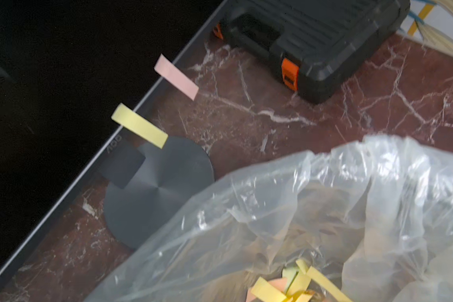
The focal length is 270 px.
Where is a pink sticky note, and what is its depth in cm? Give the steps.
Pixel: (167, 70)
Endpoints: (157, 61), (195, 95)
Size in pixels = √((195 - 157)² + (95 - 61)²) = 51 px
True size ≈ 6.9 cm
Depth = focal length × true size / size in pixels = 270 × 6.9 / 51 = 36.5 cm
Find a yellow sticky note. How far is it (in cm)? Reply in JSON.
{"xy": [125, 116], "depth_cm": 31.2}
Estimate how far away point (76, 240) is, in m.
0.461
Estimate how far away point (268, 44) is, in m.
0.525
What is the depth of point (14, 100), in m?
0.210
